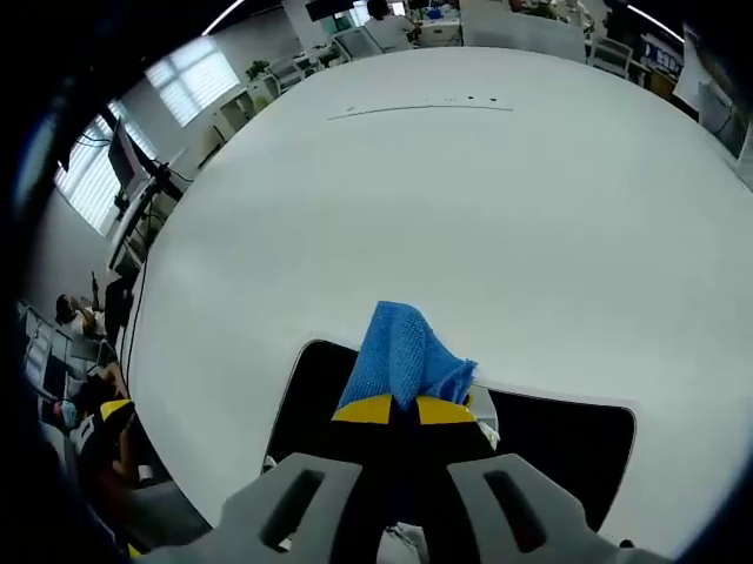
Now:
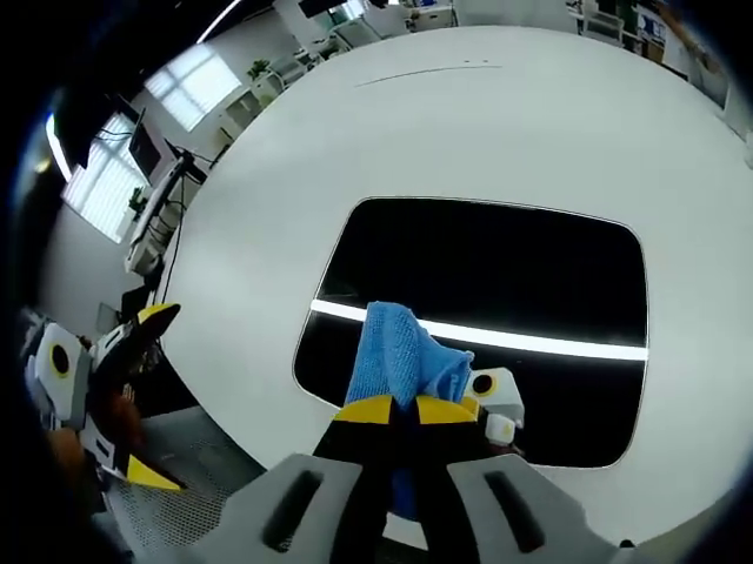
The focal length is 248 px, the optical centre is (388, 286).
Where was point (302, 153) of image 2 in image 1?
[264, 211]
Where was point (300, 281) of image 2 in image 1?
[252, 413]
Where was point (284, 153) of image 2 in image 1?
[246, 202]
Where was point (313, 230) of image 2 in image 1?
[263, 349]
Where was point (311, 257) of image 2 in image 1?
[261, 388]
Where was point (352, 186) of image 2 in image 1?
[309, 294]
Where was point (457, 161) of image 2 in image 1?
[446, 283]
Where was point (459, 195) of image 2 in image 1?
hidden
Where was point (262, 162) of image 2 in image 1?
[225, 208]
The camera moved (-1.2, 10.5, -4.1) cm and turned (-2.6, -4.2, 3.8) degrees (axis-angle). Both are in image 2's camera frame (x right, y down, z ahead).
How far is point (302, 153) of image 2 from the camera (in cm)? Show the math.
Match in image 1: (264, 211)
Lens distortion: too large to triangulate
Estimated depth: about 32.1 cm
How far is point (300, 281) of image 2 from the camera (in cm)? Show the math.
Match in image 1: (252, 413)
Lens distortion: too large to triangulate
Estimated depth: about 21.0 cm
